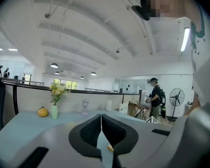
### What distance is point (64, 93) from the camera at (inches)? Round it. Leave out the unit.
17

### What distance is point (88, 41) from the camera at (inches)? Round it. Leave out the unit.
105

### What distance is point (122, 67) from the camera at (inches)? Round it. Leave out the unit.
166

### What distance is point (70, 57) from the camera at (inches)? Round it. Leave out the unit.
156

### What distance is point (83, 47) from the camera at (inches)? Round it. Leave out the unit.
128

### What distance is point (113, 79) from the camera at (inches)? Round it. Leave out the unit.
188

